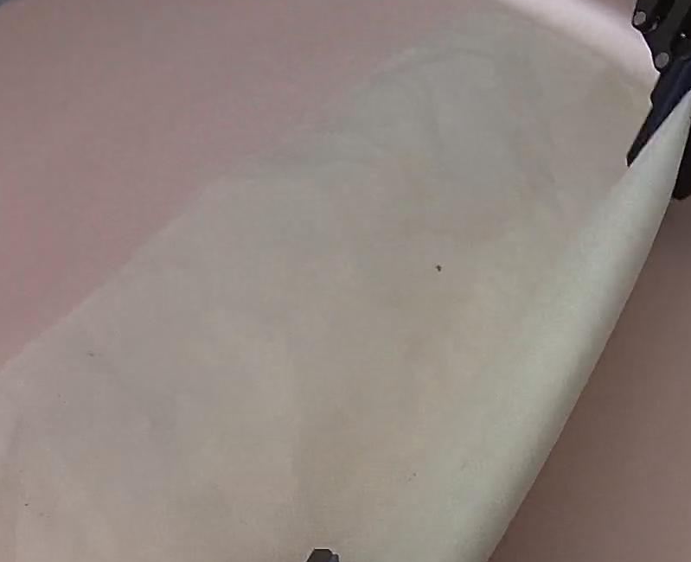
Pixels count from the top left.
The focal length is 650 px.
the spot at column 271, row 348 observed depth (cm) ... 17.8
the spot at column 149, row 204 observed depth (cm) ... 21.3
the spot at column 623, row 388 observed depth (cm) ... 17.3
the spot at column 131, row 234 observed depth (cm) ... 20.4
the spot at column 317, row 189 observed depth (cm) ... 21.8
